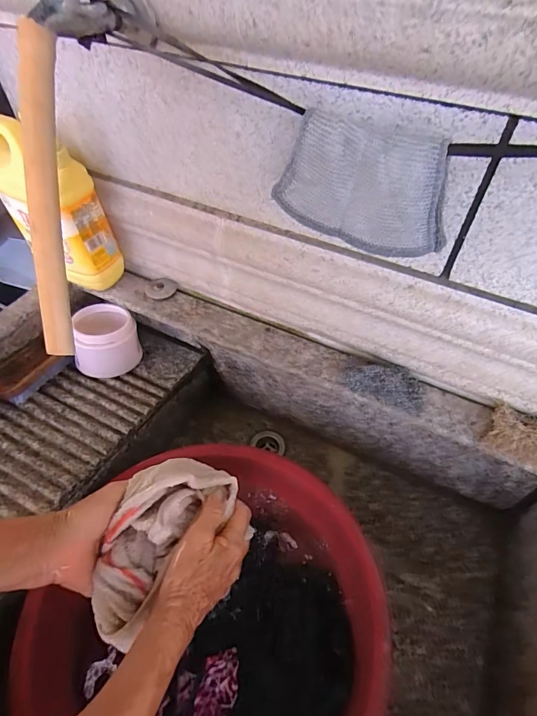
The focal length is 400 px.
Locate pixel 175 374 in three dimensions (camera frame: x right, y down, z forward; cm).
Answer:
(-14.8, 2.7, 63.6)

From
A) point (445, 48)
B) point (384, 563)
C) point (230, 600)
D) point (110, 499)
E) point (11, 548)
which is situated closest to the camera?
point (445, 48)

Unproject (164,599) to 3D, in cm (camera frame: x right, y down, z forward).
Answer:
(-8.2, 19.2, 31.6)

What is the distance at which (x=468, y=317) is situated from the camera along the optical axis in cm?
40.8

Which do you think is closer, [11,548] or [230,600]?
[11,548]

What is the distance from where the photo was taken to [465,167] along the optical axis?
12.94 inches

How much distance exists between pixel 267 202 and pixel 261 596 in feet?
1.519

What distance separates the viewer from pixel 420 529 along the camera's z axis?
1.948 feet

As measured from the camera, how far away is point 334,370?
0.517 metres

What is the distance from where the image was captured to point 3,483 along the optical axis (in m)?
0.480

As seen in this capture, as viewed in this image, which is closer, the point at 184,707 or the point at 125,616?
the point at 125,616

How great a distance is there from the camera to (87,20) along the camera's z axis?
31.1cm

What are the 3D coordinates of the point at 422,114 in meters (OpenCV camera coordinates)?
(0.123, -0.194, 0.318)

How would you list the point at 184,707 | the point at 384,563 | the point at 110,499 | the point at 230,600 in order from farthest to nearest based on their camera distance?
the point at 384,563
the point at 230,600
the point at 184,707
the point at 110,499

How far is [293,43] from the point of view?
30.2cm

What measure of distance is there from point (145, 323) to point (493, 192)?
1.826ft

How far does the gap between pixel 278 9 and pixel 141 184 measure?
27.3cm

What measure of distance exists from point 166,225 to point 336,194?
27.6 centimetres

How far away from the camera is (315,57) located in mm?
310

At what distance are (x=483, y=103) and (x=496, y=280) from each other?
155 mm

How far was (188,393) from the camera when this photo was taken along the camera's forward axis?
67.1 cm

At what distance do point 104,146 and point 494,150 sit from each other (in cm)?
44.2
